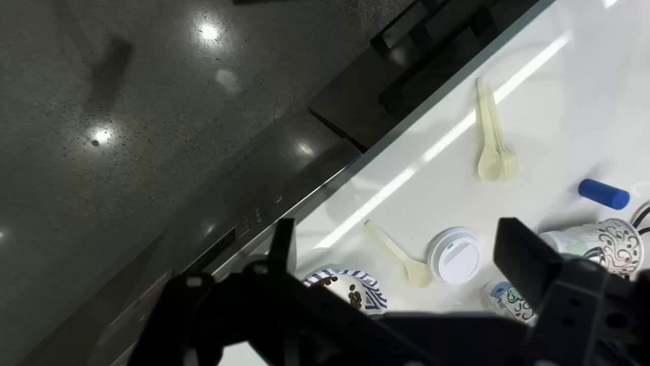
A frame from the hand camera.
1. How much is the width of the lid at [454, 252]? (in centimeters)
About 7.8 cm.
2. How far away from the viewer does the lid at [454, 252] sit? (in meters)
About 0.549 m.
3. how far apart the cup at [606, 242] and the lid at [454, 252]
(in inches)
About 8.4 in.
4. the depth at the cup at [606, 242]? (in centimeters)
About 53.6 cm.
